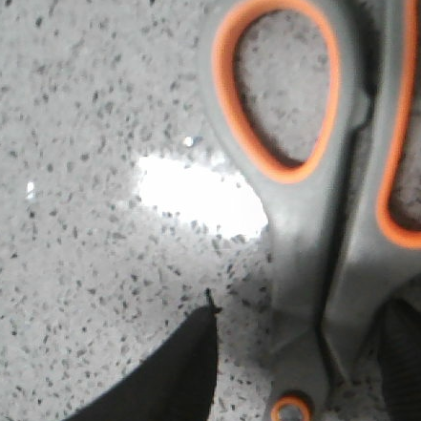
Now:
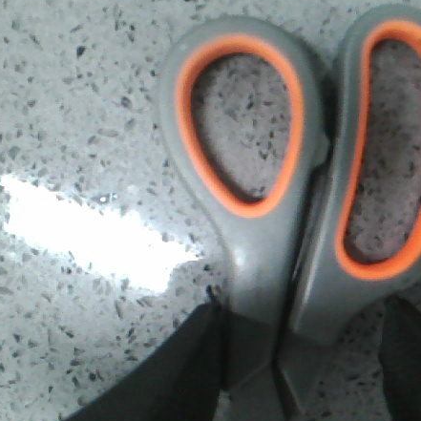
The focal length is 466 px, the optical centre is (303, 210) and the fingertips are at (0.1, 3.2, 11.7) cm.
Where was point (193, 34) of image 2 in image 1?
out of view
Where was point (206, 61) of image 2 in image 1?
[244, 22]
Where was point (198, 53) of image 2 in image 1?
[232, 15]
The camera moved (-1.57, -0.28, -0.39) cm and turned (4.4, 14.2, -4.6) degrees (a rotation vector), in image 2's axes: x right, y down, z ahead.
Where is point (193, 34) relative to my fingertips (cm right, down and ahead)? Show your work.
In image 1: out of view, so can't triangulate
Estimated depth ~ 11.0 cm
Right of the camera = (x - centre x) * depth / focal length = (193 - 303) * 11.0 / 466 = -2.6 cm
Down from the camera = (y - centre y) * depth / focal length = (34 - 210) * 11.0 / 466 = -4.2 cm
From the fingertips = (right, down, depth) - fingertips = (-2.6, -4.2, 11.0) - (0.1, 3.2, 11.7) = (-2.7, -7.4, -0.7) cm
Is that point where the fingertips would close? no
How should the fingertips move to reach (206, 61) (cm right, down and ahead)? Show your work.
In image 1: (244, 22)
Lens distortion: small
Corrected for the turn = (244, 22) rotated by (-4.4, -14.2, 4.6) degrees = (139, 44)
Parallax in x = 139 - 206 = -67 px
Pixels from centre = 139 - 303 = -164 px
Depth = (focal length * move right - pixels from centre * move ahead) / parallax = (466 * (-1.57) - (-164) * (-0.39)) / (-67) = (-731.62 - 63.96) / (-67) = -795.58 / (-67) = 11.9 cm
Right of the camera = (x - centre x) * depth / focal length = (206 - 303) * 11.9 / 466 = -2.5 cm
Down from the camera = (y - centre y) * depth / focal length = (61 - 210) * 11.9 / 466 = -3.8 cm
From the fingertips = (right, down, depth) - fingertips = (-2.5, -3.8, 11.9) - (0.1, 3.2, 11.7) = (-2.6, -7.0, 0.2) cm
Is that point where the fingertips would close? no
